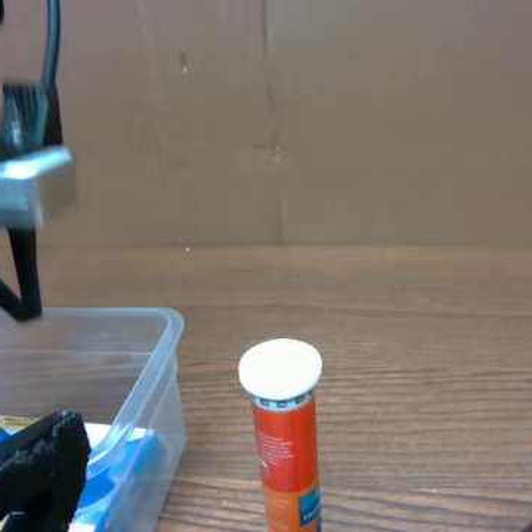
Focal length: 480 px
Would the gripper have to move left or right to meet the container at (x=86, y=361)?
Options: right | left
left
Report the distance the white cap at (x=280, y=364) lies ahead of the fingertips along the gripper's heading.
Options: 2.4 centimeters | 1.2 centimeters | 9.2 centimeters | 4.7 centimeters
9.2 centimeters
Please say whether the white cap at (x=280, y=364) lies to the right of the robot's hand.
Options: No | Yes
No
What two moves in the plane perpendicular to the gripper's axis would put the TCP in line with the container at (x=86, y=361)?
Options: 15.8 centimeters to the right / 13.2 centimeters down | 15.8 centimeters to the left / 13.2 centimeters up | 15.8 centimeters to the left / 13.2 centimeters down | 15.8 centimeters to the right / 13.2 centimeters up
15.8 centimeters to the left / 13.2 centimeters down
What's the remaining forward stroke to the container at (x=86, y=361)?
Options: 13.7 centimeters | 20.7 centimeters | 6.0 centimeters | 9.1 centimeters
20.7 centimeters
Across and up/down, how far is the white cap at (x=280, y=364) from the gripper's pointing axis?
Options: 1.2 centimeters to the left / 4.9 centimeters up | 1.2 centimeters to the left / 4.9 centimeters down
1.2 centimeters to the left / 4.9 centimeters down
